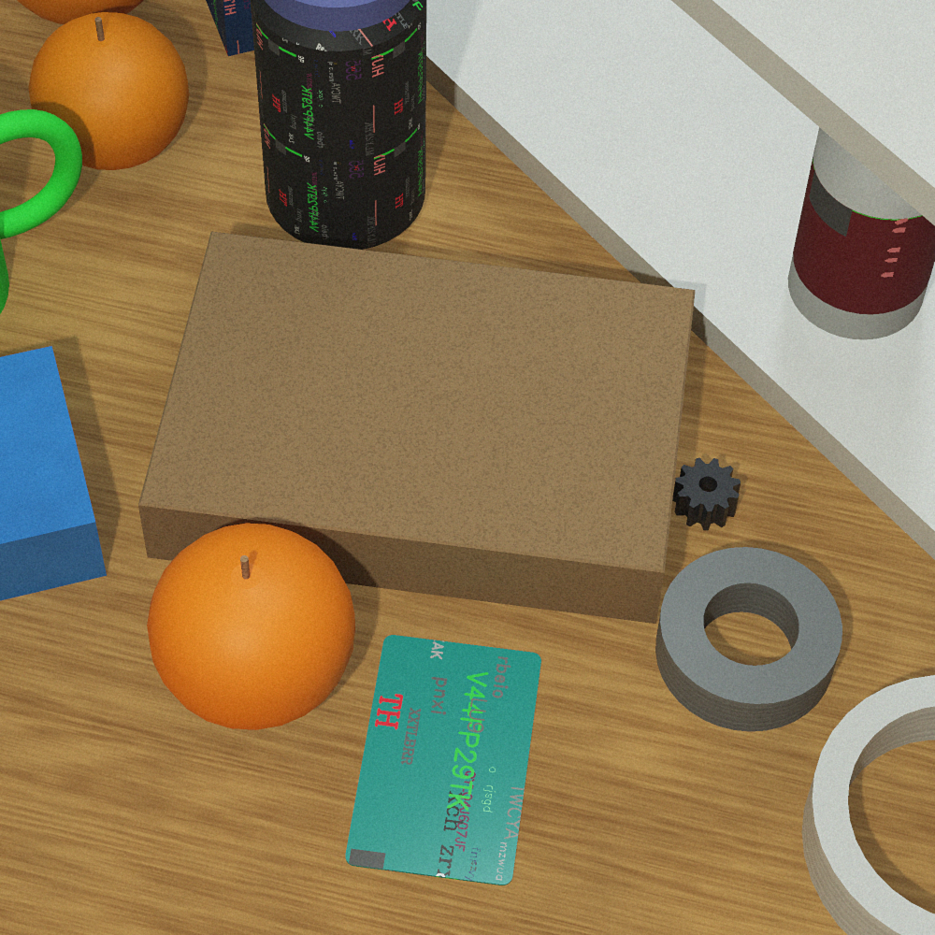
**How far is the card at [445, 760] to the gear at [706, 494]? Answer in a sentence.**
The estimated distance from the gear at [706, 494] to the card at [445, 760] is 13.5 cm.

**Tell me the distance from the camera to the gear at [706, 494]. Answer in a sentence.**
Seen from the camera, the gear at [706, 494] lies at a depth of 81.5 cm.

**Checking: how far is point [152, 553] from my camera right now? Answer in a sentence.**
The distance from the camera to point [152, 553] is 80.6 cm.

